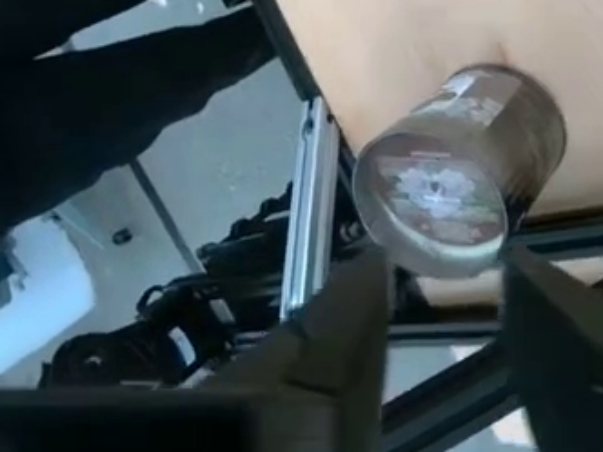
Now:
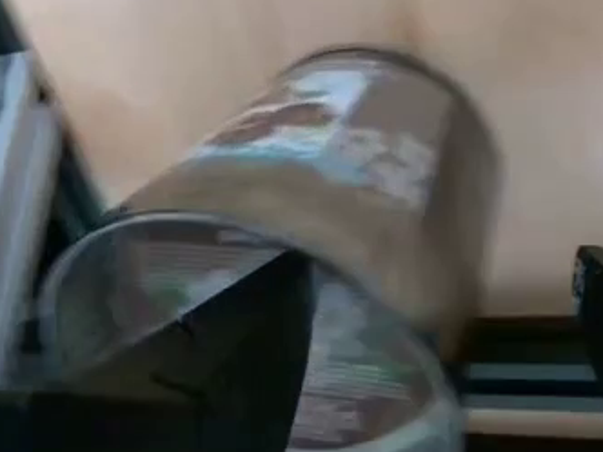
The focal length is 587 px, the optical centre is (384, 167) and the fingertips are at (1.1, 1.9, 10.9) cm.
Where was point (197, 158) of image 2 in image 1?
[402, 117]
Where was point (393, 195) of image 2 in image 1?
[475, 120]
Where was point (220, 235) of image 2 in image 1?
[410, 150]
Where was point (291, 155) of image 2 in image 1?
[436, 110]
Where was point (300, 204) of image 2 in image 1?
[437, 124]
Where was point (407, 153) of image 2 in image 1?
[487, 105]
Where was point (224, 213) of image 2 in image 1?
[412, 128]
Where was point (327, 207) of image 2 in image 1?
[447, 125]
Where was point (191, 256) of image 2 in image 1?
[399, 162]
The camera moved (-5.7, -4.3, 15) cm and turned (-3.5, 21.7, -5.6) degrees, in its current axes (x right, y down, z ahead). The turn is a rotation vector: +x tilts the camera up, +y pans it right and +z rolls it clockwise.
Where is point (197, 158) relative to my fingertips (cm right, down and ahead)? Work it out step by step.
Same point in image 1: (402, 117)
Lens distortion: small
Corrected for the turn = (402, 117) rotated by (3.5, -21.7, 5.6) degrees = (178, 67)
Disparity in y = 67 - 158 = -91 px
Pixels from centre = 67 - 167 = -100 px
Depth = (focal length * move down - pixels from centre * move ahead) / disparity = (587 * (-4.3) - (-100) * 15) / (-91) = (-2524.1 - (-1500)) / (-91) = -1024.1 / (-91) = 11.3 cm
Right of the camera = (x - centre x) * depth / focal length = (197 - 384) * 11.3 / 587 = -3.6 cm
Down from the camera = (y - centre y) * depth / focal length = (158 - 167) * 11.3 / 587 = -0.2 cm
Offset = (right, down, depth) - fingertips = (-3.6, -0.2, 11.3) - (1.1, 1.9, 10.9) = (-4.7, -2.1, 0.4) cm
Would the fingertips close on that exact spot? maybe
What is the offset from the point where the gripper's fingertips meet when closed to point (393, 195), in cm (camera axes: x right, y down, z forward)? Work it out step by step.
Same point in image 1: (475, 120)
Lens distortion: small
Corrected for the turn = (475, 120) rotated by (3.5, -21.7, 5.6) degrees = (256, 81)
Disparity in x = 256 - 393 = -137 px
Pixels from centre = 256 - 384 = -128 px
Depth = (focal length * move right - pixels from centre * move ahead) / disparity = (587 * (-5.7) - (-128) * 15) / (-137) = (-3345.9 - (-1920)) / (-137) = -1425.9 / (-137) = 10.4 cm
Right of the camera = (x - centre x) * depth / focal length = (393 - 384) * 10.4 / 587 = 0.2 cm
Down from the camera = (y - centre y) * depth / focal length = (195 - 167) * 10.4 / 587 = 0.5 cm
Offset = (right, down, depth) - fingertips = (0.2, 0.5, 10.4) - (1.1, 1.9, 10.9) = (-0.9, -1.4, -0.5) cm
Would the fingertips close on that exact spot? maybe
